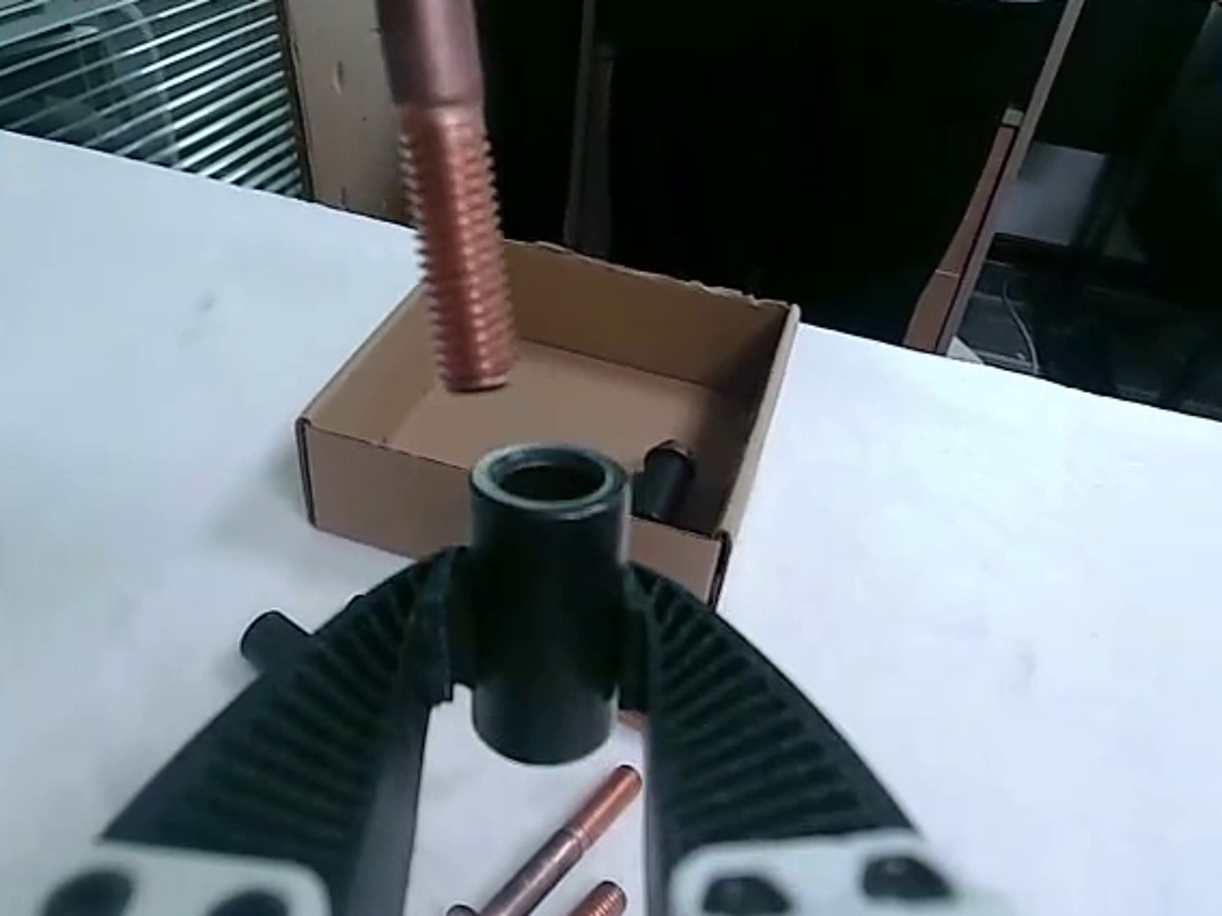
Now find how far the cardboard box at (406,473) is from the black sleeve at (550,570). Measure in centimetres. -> 21.1 cm.
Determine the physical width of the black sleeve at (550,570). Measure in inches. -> 0.9 in.
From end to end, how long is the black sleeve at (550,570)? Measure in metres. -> 0.045 m.
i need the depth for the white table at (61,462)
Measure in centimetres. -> 38.0 cm.
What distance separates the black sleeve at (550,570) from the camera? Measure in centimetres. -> 12.4 cm.
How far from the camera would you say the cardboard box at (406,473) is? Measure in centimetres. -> 32.8 cm.
